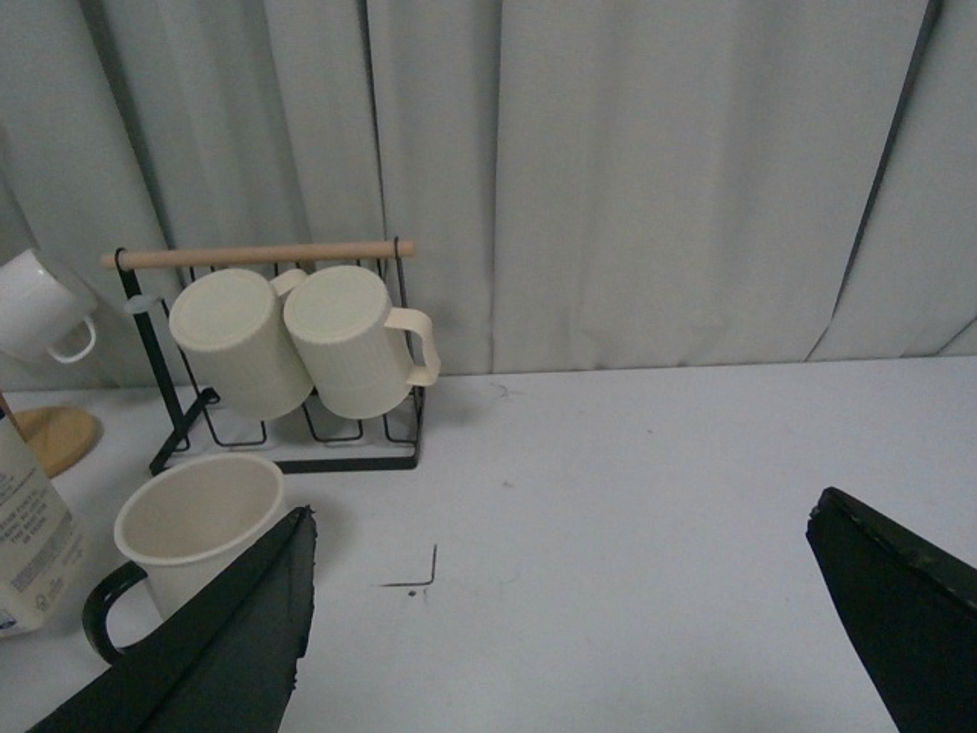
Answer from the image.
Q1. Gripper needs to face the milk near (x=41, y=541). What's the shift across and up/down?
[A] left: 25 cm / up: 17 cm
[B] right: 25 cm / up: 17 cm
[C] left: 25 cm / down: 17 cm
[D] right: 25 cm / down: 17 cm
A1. [C] left: 25 cm / down: 17 cm

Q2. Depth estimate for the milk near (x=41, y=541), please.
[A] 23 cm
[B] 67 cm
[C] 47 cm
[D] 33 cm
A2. [D] 33 cm

